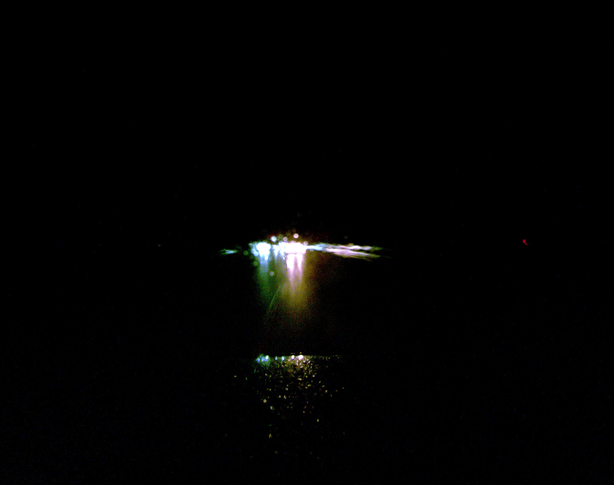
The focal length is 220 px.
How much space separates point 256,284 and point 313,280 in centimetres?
245

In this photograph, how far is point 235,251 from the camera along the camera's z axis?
36.3 m

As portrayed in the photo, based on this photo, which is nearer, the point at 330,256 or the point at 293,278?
the point at 293,278

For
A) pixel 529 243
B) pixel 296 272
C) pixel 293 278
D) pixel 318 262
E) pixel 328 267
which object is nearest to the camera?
pixel 293 278

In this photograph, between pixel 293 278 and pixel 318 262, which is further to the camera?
pixel 318 262

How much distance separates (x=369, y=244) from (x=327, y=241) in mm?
17069

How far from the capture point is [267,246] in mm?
56908

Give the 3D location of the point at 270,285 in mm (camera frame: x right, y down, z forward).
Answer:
(-1541, 1636, 8819)

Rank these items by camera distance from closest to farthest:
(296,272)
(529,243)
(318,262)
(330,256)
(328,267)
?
1. (296,272)
2. (328,267)
3. (318,262)
4. (330,256)
5. (529,243)

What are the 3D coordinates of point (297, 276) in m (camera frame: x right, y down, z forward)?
(-0.51, 1.55, 10.59)

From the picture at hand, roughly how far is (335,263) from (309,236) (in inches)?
1830

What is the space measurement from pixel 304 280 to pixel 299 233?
61489 mm

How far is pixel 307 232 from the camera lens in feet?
232

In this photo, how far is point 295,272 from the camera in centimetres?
1216

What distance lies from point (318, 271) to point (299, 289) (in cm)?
452

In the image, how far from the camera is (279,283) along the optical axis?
9162mm

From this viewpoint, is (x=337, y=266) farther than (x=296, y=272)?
Yes

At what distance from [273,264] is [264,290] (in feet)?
31.0

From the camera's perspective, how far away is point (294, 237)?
239ft

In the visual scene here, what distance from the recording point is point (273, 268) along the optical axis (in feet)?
46.9

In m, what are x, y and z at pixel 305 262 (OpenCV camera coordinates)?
(-0.19, 1.43, 17.14)

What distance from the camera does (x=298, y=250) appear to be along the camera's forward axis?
33404mm

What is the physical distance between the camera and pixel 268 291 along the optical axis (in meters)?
7.79
